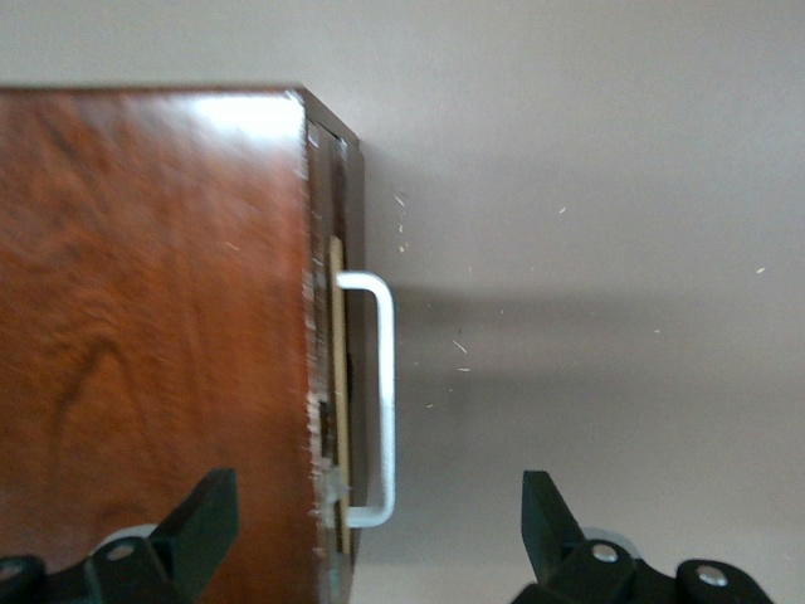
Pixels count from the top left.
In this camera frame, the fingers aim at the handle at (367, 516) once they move down.
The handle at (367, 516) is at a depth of 30.4 centimetres.
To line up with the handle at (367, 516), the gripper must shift left.
